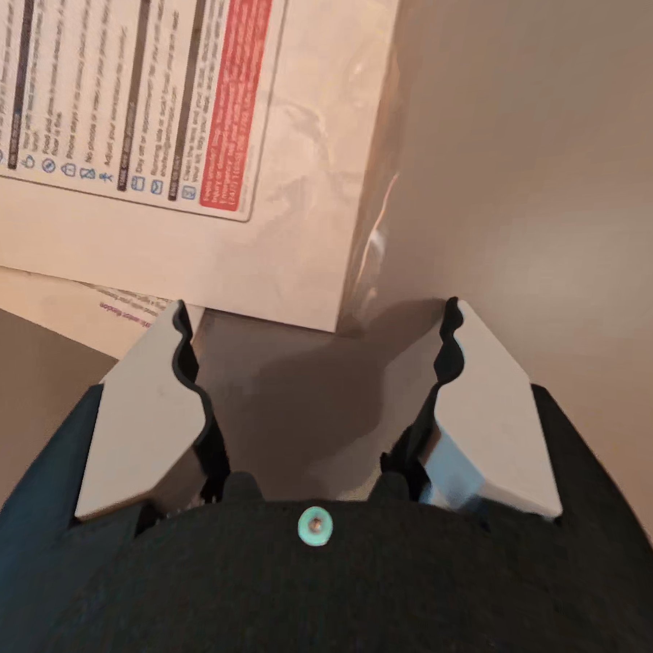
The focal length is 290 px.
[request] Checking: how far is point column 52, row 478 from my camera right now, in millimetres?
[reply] 60 millimetres
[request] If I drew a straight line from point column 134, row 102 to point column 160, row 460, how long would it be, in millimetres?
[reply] 172 millimetres
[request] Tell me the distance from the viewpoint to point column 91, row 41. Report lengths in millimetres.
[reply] 140 millimetres
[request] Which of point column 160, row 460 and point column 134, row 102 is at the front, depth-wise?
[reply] Point column 160, row 460
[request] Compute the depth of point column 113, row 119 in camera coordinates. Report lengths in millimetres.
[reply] 143 millimetres
